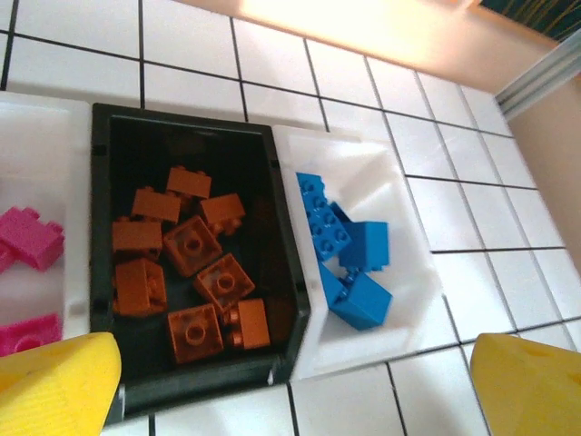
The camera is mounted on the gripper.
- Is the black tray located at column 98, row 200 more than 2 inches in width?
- Yep
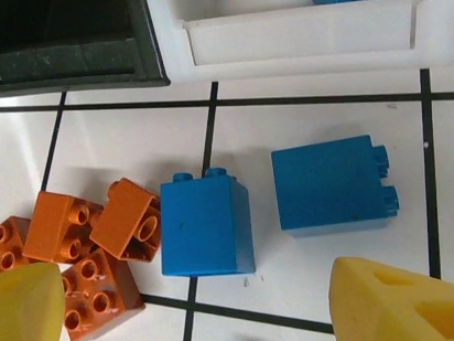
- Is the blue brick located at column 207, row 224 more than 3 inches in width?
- Nope
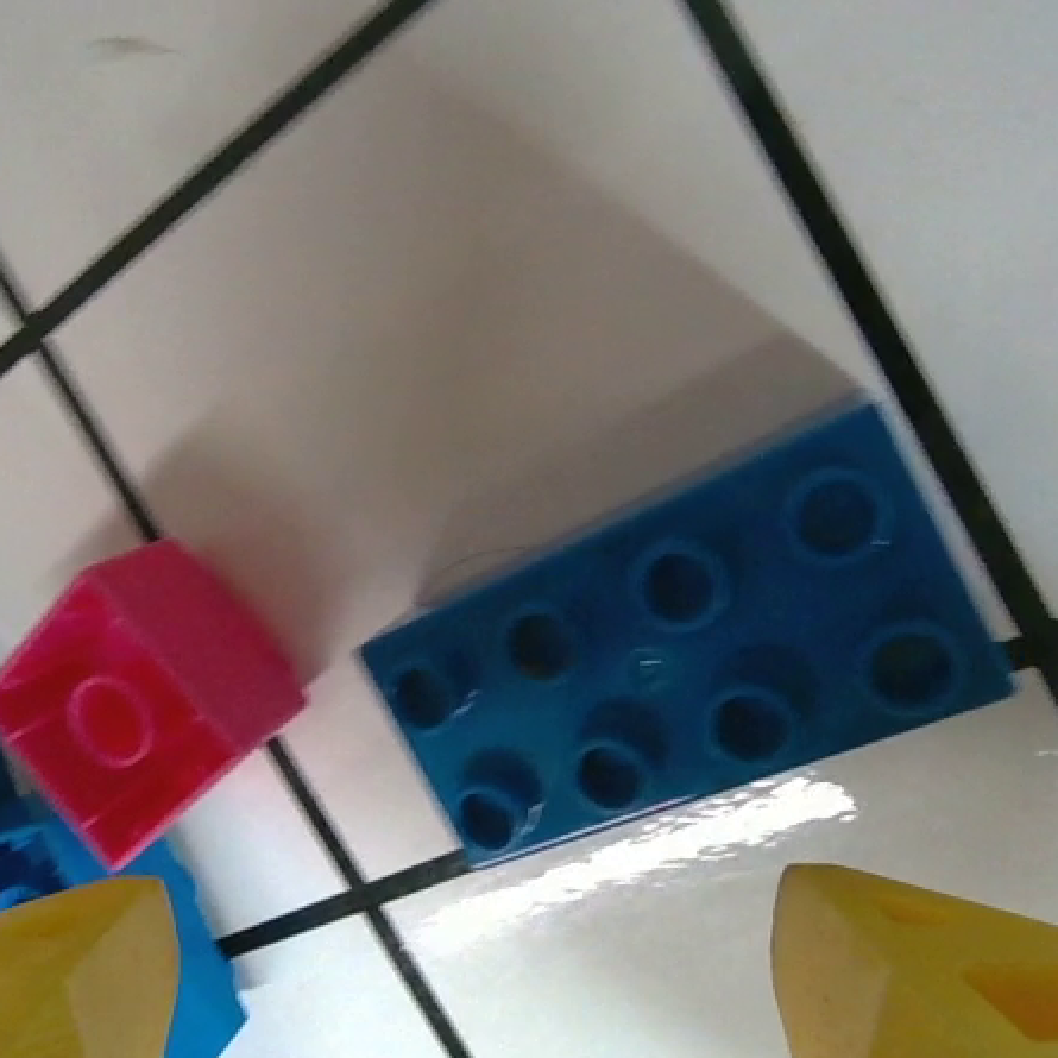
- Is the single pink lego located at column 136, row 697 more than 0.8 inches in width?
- Yep
